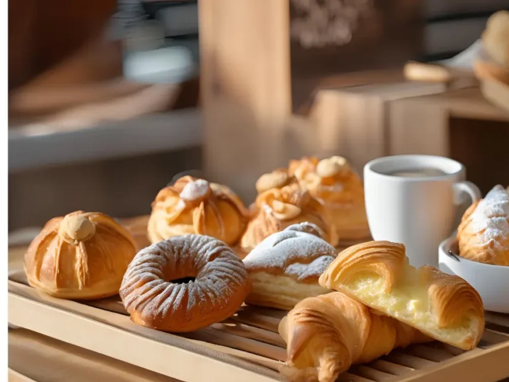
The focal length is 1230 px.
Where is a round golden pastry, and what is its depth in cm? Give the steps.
Location: (191, 295)
Endpoints: (120, 295), (247, 273)
Span in pixels = √((247 - 120)² + (295 - 273)²) = 129 px
Real span ≈ 10.0 cm
Distance from the camera = focal length × real span / span in pixels = 1230 × 10.0 / 129 = 95.3 cm
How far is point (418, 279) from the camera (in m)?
0.888
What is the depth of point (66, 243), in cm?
101.4
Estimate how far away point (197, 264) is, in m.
0.991
